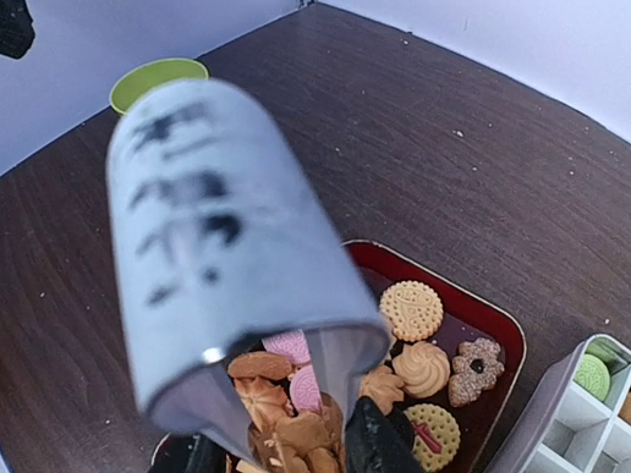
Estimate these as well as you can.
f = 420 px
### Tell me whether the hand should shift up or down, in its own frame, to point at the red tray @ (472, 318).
In gripper coordinates, pointing straight at the red tray @ (472, 318) requires the gripper to move down.

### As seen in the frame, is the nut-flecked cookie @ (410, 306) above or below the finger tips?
The nut-flecked cookie @ (410, 306) appears above the finger tips in the frame.

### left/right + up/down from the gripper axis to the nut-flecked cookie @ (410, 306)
The alignment correction needed for the nut-flecked cookie @ (410, 306) in the gripper's own frame is 9.3 cm right and 10.1 cm down.

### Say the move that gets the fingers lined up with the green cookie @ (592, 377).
The end effector points straight at the green cookie @ (592, 377) after shifting 21.4 cm right and 11.2 cm down.

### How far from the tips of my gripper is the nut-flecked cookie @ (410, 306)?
The nut-flecked cookie @ (410, 306) lies roughly 21.5 cm from the fingertips.

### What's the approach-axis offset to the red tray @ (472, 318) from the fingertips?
The axial distance from the jaws to the red tray @ (472, 318) is 15.4 cm.

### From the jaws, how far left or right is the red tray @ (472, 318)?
Centering the tool tip on the red tray @ (472, 318) calls for a sideways translation of 14.2 cm right.

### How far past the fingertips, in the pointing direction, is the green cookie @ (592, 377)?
The remaining forward travel before the fingers are even with the green cookie @ (592, 377) is 7.9 cm.

